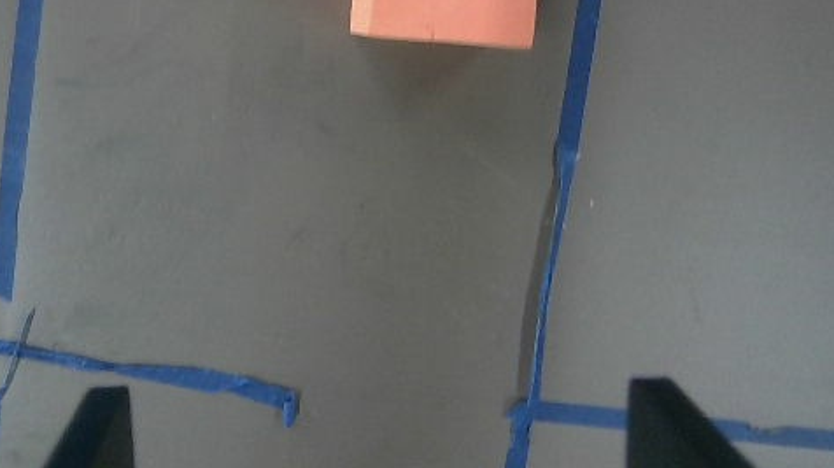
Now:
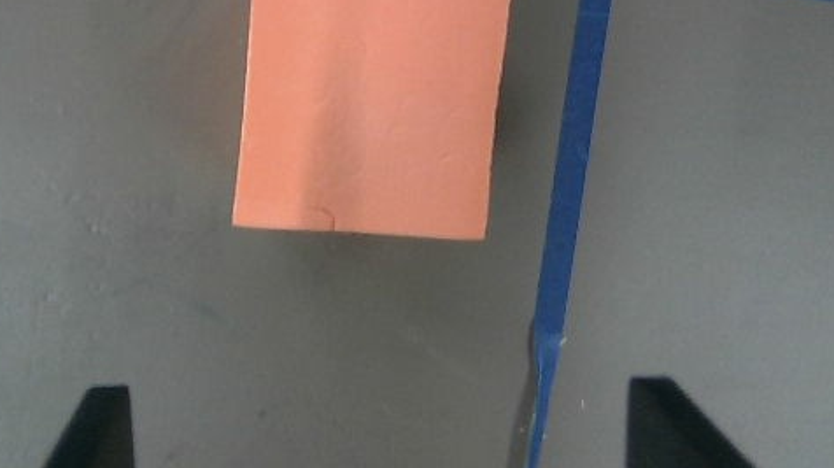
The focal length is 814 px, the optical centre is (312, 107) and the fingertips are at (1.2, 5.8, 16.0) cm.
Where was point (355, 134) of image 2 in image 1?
out of view
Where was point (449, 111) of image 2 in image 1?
out of view
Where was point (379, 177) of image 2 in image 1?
[463, 3]
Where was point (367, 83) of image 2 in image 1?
out of view
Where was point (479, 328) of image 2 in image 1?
[518, 145]
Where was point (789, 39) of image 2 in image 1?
out of view
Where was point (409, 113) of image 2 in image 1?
out of view
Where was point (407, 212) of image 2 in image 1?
[481, 28]
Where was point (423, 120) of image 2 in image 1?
out of view
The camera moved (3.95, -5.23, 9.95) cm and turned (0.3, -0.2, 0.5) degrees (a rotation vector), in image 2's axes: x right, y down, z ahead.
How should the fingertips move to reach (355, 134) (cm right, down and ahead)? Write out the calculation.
Same point in image 1: out of view, so can't triangulate
Estimated depth ~ 19.1 cm
Right of the camera = (x - centre x) * depth / focal length = (355 - 312) * 19.1 / 814 = 1.0 cm
Down from the camera = (y - centre y) * depth / focal length = (134 - 107) * 19.1 / 814 = 0.6 cm
Offset = (right, down, depth) - fingertips = (1.0, 0.6, 19.1) - (1.2, 5.8, 16.0) = (-0.2, -5.2, 3.1) cm
If I closed now, would that point be between the fingertips? no
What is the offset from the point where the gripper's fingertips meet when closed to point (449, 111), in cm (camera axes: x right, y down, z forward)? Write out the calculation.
Same point in image 1: out of view, so can't triangulate
Estimated depth ~ 19.1 cm
Right of the camera = (x - centre x) * depth / focal length = (449 - 312) * 19.1 / 814 = 3.2 cm
Down from the camera = (y - centre y) * depth / focal length = (111 - 107) * 19.1 / 814 = 0.1 cm
Offset = (right, down, depth) - fingertips = (3.2, 0.1, 19.1) - (1.2, 5.8, 16.0) = (2.0, -5.7, 3.1) cm
If I closed now, would that point be between the fingertips? no
